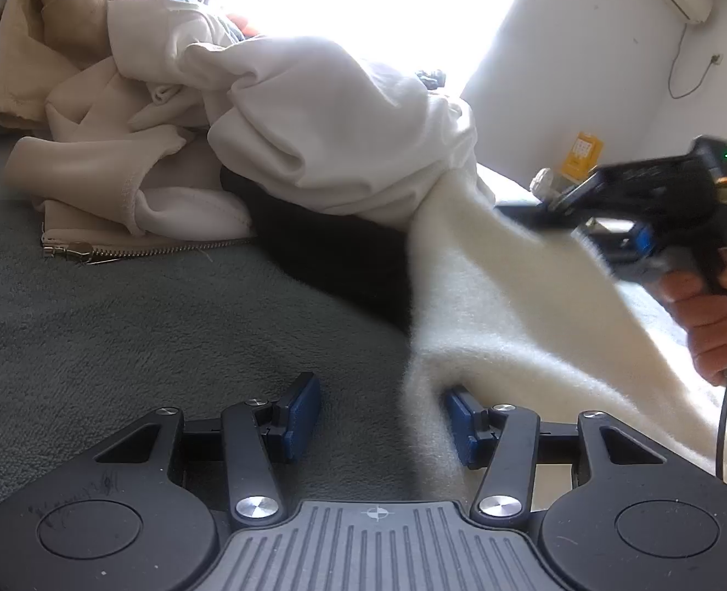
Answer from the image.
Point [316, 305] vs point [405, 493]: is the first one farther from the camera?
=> yes
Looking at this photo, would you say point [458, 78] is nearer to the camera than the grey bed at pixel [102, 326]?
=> no
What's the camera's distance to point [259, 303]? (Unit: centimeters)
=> 17.6 centimeters
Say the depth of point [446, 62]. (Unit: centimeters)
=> 217.0 centimeters
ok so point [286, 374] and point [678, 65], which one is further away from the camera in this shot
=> point [678, 65]
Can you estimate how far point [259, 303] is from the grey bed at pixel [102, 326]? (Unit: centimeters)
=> 7.0 centimeters
